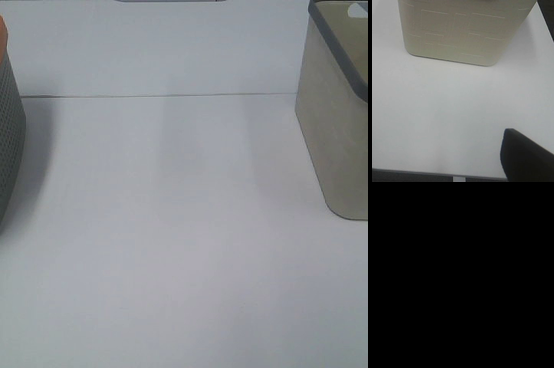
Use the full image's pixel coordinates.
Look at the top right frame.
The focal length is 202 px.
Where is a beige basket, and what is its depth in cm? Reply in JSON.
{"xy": [462, 28], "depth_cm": 36.7}
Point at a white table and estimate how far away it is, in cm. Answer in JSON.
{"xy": [426, 113], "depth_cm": 38.8}
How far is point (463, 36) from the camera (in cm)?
38.6
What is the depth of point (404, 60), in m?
0.455
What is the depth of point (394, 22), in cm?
51.8
